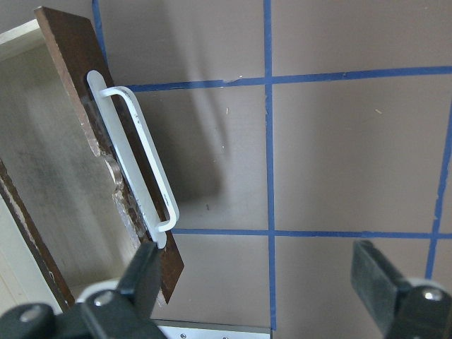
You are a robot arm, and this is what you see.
- the white handle located at <102, 93> depth estimate: 330 millimeters
- the white handle located at <102, 93> aperture needed: 38 millimeters
- max dimension of the white handle located at <102, 93>: 160 millimeters
